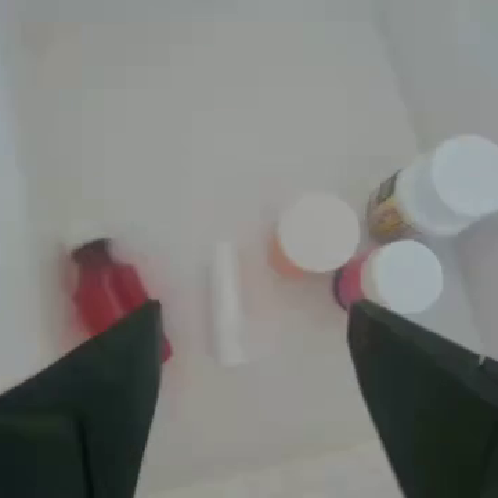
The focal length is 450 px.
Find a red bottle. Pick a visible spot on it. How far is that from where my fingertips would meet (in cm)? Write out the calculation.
Where the fingertips would meet: pixel (258, 325), depth: about 10.9 cm
Red bottle: pixel (111, 291), depth: about 28.9 cm
Ahead = object depth - fingertip depth = 28.9 - 10.9 = 18.0 cm
Right of the fingertips: about -7.8 cm
Down from the fingertips: about 0.9 cm
Total distance = sqrt(ahead^2 + right^2 + down^2) = sqrt(18.0^2 + (-7.8)^2 + 0.9^2) = 19.6 cm
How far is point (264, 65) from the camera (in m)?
0.34
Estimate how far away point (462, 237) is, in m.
0.32
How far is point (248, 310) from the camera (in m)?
0.31
